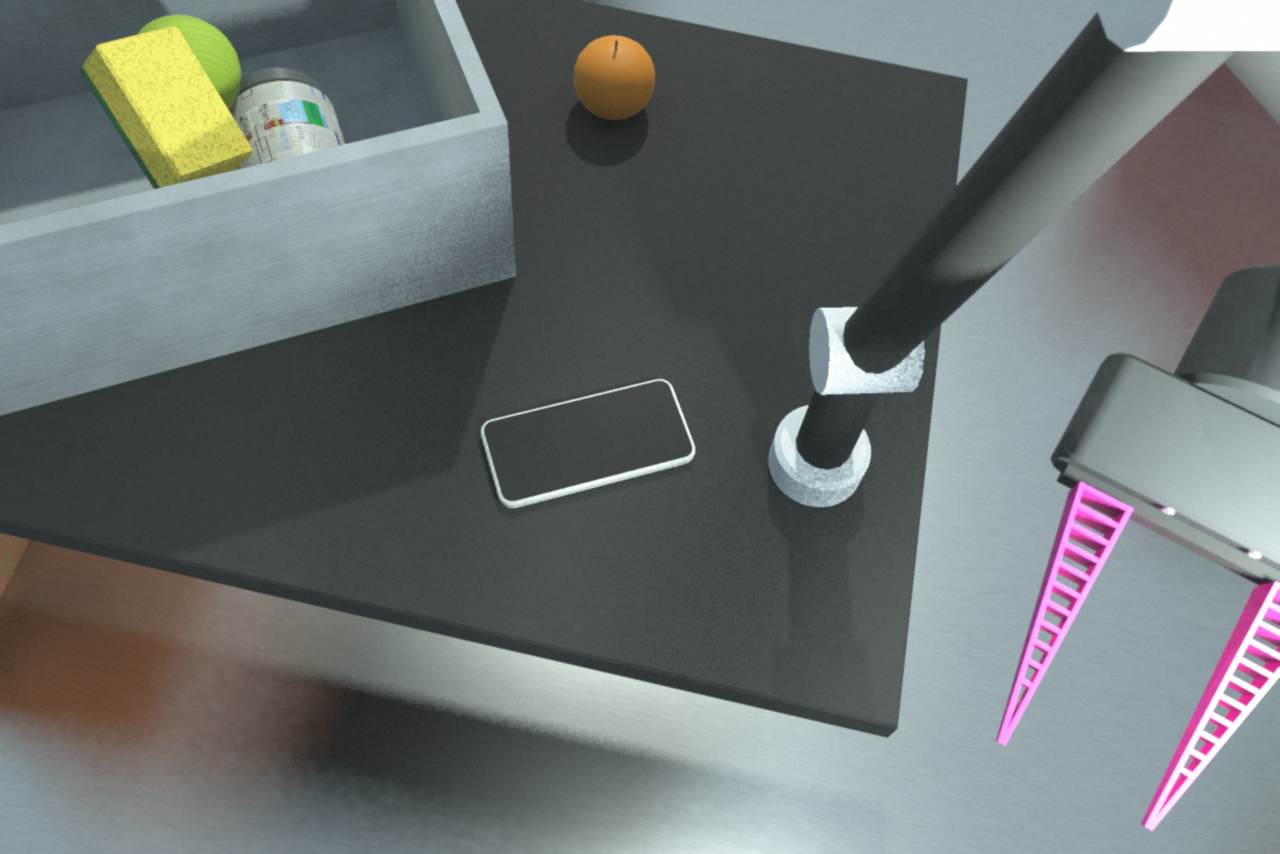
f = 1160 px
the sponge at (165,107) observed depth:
76.0 cm
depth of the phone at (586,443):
82.9 cm
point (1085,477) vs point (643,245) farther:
point (643,245)
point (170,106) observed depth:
76.2 cm
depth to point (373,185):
75.9 cm
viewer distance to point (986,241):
48.5 cm
